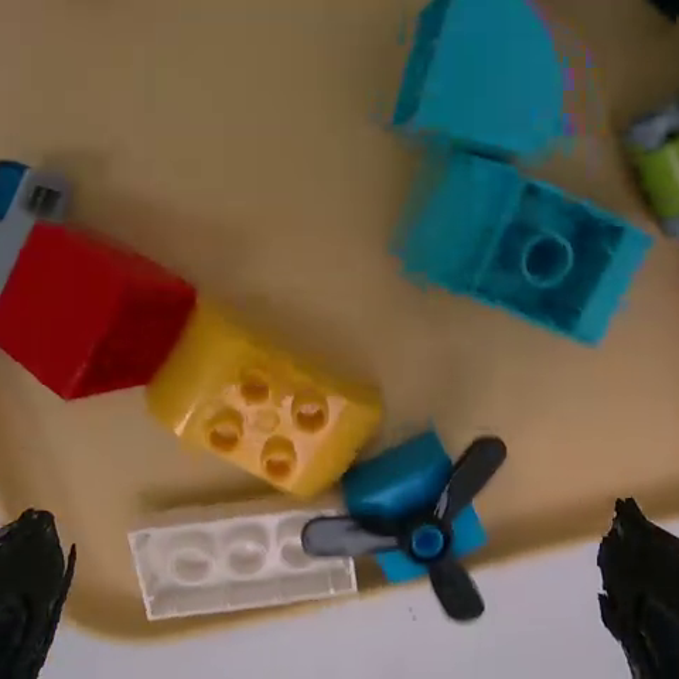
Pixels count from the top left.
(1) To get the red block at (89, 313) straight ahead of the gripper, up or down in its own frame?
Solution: For pointing at the red block at (89, 313), the required vertical shift in the gripper's frame is up.
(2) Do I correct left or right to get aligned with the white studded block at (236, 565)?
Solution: Left for the white studded block at (236, 565).
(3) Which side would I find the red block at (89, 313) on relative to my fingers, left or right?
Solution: Left!
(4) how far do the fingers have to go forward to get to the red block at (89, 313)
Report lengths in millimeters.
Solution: 47 mm ahead.
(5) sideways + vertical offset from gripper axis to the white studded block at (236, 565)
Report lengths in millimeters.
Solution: The sideways and vertical offset from the gripper's axis to the white studded block at (236, 565) is 28 mm left and 63 mm down.
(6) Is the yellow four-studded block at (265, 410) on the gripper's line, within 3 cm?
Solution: yes
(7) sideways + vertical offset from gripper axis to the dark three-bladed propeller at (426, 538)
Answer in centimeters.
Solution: Move the gripper 2.7 cm right and 4.2 cm down.
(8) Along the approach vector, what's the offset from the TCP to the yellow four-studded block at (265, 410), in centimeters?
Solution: Approximately 5.3 cm.
